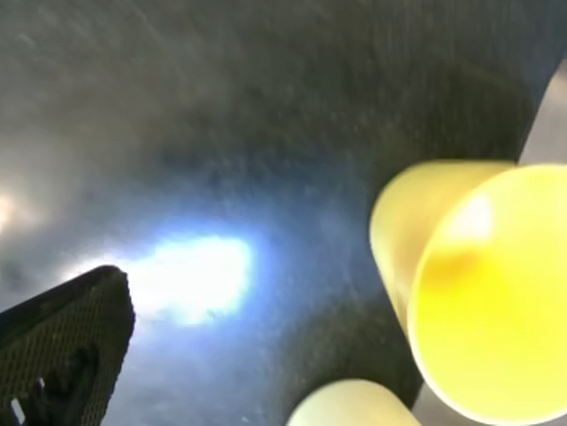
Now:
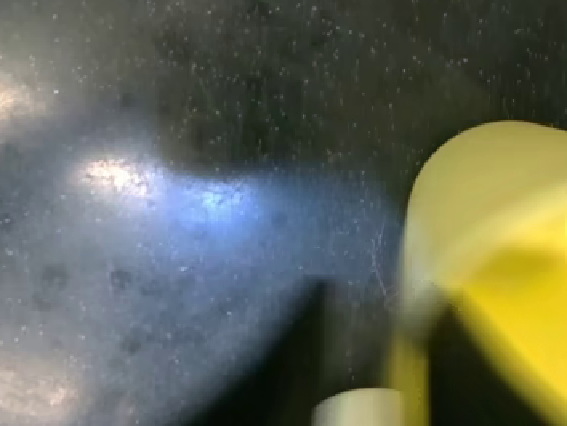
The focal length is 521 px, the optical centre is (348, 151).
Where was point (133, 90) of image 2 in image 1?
[171, 150]
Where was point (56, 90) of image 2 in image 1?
[120, 152]
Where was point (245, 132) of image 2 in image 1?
[248, 176]
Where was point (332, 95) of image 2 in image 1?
[307, 148]
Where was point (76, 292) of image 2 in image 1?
hidden
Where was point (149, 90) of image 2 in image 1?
[182, 150]
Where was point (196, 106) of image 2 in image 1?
[213, 159]
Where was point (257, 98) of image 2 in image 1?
[255, 152]
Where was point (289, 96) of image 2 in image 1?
[277, 150]
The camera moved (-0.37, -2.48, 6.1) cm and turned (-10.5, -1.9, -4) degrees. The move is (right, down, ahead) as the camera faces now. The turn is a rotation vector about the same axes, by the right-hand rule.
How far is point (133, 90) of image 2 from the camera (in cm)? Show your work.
In image 1: (171, 150)
Lens distortion: small
Corrected for the turn = (171, 150) rotated by (10.5, 1.9, 4) degrees = (191, 42)
Disparity in x = 191 - 133 = 58 px
Pixels from centre = 191 - 348 = -157 px
Depth = (focal length · move right - pixels from centre · move ahead) / disparity = (521 · (-0.37) - (-157) · 6.1) / 58 = (-192.77 - (-957.7)) / 58 = 764.93 / 58 = 13.2 cm
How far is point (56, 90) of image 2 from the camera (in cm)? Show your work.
In image 1: (120, 152)
Lens distortion: small
Corrected for the turn = (120, 152) rotated by (10.5, 1.9, 4) degrees = (140, 41)
Disparity in x = 140 - 56 = 84 px
Pixels from centre = 140 - 348 = -208 px
Depth = (focal length · move right - pixels from centre · move ahead) / disparity = (521 · (-0.37) - (-208) · 6.1) / 84 = (-192.77 - (-1268.8)) / 84 = 1076.03 / 84 = 12.8 cm
